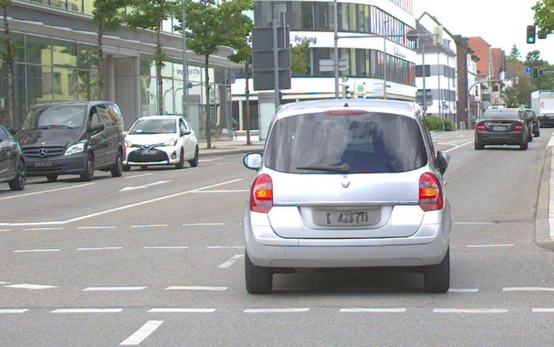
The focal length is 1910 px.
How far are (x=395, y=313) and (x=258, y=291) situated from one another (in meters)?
2.19

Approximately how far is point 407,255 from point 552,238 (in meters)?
7.00

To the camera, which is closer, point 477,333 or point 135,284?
point 477,333

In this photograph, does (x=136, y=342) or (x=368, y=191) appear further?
(x=368, y=191)

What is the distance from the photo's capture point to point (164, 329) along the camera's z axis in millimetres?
13104

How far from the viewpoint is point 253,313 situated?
13.9 m

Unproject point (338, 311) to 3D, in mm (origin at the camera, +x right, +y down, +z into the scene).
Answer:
(453, 1003, 14051)

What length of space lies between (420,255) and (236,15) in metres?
65.9

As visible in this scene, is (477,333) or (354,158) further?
(354,158)

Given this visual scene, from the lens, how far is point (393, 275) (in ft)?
49.9

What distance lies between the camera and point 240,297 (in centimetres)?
1533

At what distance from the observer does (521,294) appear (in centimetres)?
1526

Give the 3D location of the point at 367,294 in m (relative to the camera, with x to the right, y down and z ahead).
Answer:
(0.73, 0.97, 15.40)

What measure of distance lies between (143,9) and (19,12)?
12.0 meters

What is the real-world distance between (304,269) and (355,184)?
75 cm

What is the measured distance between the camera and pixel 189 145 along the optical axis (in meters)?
52.7

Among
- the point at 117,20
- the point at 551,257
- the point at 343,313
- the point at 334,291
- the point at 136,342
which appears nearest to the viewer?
the point at 136,342

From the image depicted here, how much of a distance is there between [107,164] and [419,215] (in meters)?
30.0

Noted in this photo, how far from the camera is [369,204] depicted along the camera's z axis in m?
14.5

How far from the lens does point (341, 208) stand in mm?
14493

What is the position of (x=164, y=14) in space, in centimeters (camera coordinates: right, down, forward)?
(-421, -590, 7153)

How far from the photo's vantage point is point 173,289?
16.0 metres

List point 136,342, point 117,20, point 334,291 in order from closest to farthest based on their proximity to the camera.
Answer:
point 136,342 → point 334,291 → point 117,20
